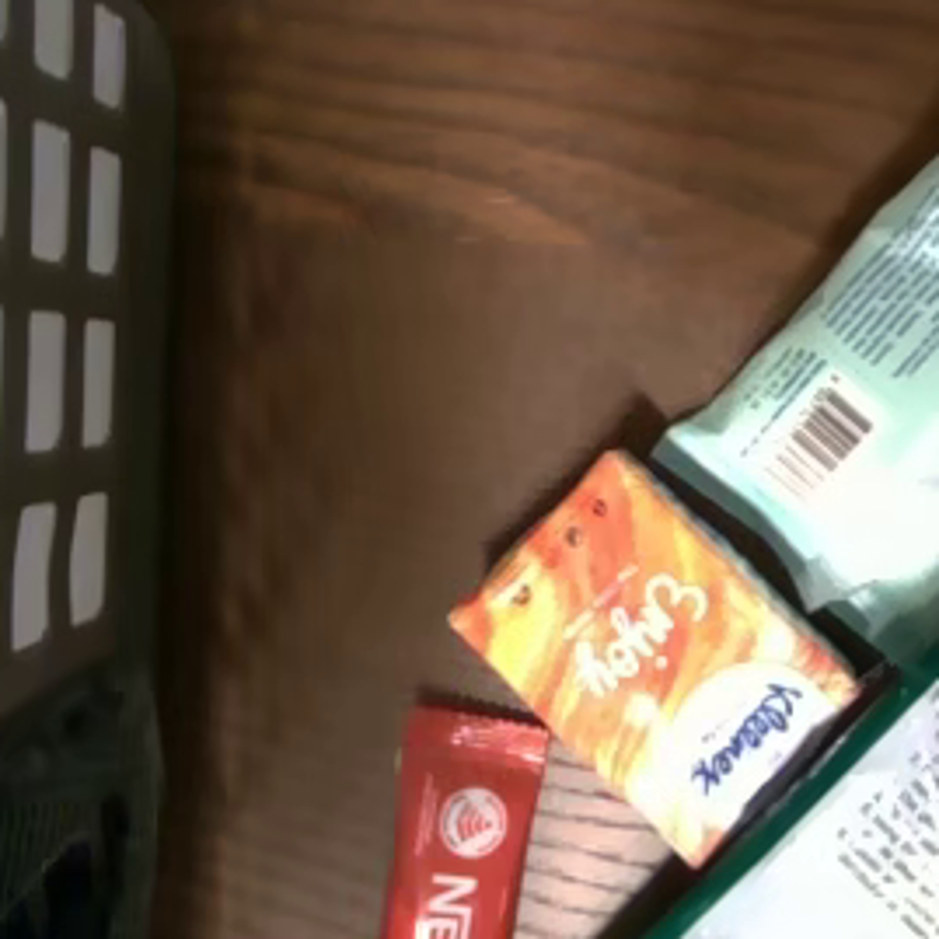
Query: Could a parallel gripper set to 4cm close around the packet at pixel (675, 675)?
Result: no
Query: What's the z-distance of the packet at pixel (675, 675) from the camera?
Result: 23.9cm
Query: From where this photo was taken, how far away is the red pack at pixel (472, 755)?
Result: 26.7cm
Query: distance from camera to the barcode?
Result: 24.7cm
